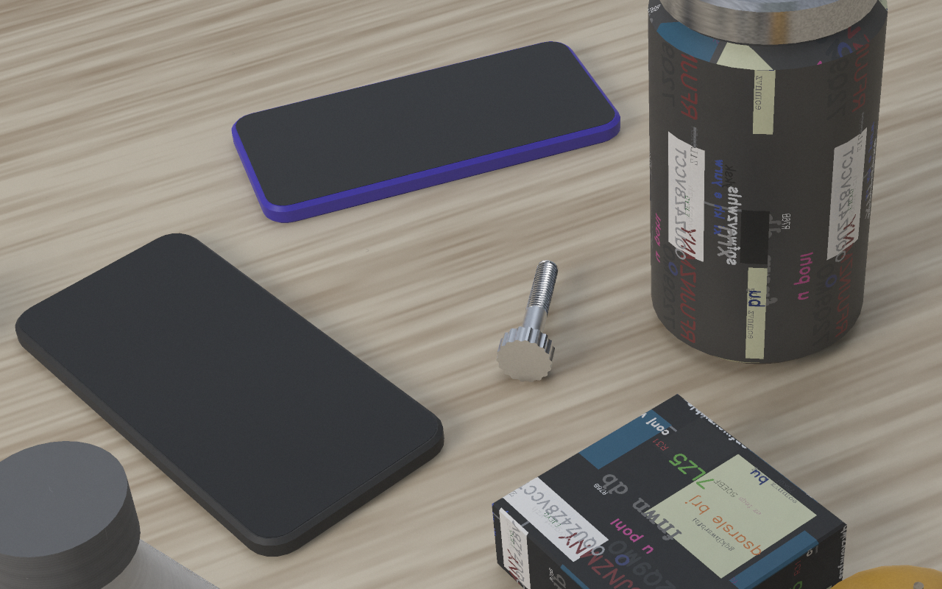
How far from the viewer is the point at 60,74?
0.799 meters

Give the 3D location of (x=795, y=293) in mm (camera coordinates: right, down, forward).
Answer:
(106, 0, 596)

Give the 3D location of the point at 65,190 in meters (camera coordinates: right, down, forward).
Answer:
(-0.163, -0.042, 0.731)

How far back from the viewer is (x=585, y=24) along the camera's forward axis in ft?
2.624

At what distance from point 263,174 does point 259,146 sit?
20 mm

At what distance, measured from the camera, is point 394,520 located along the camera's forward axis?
0.579 m

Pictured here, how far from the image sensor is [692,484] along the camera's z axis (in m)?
0.543

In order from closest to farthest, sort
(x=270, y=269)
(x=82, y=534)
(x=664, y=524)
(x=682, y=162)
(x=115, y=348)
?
(x=82, y=534) < (x=664, y=524) < (x=682, y=162) < (x=115, y=348) < (x=270, y=269)

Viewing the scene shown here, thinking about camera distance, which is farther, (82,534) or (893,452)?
(893,452)

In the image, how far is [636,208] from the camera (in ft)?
2.279

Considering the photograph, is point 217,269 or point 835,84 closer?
point 835,84

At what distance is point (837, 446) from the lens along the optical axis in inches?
23.21

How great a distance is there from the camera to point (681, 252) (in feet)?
1.972

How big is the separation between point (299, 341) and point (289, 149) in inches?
4.67

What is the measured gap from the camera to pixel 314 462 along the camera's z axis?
589 millimetres

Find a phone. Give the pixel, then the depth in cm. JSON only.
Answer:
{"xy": [230, 392], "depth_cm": 61.9}

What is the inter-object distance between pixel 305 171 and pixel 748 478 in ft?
0.817

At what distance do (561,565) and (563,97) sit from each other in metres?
0.271
